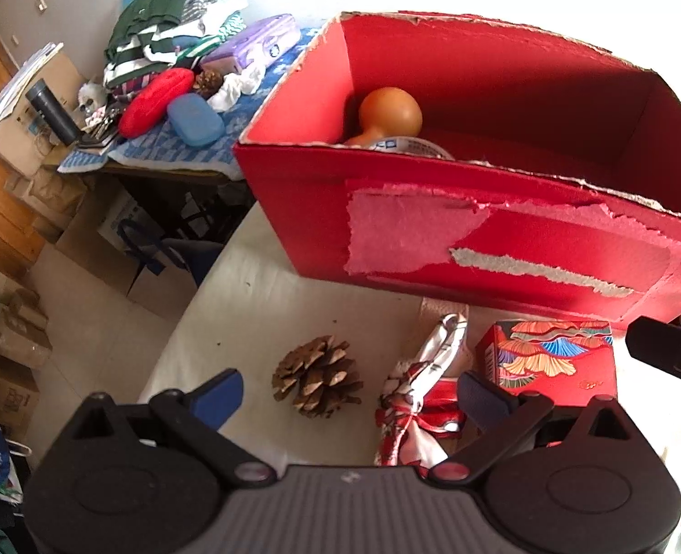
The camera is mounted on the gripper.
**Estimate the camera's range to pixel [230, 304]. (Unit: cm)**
25.9

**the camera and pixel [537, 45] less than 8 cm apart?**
no

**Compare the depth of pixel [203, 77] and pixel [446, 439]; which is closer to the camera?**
pixel [446, 439]

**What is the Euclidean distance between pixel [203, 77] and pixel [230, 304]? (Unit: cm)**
43.3

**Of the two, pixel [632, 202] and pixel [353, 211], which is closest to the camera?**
pixel [632, 202]

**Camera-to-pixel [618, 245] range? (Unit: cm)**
11.9

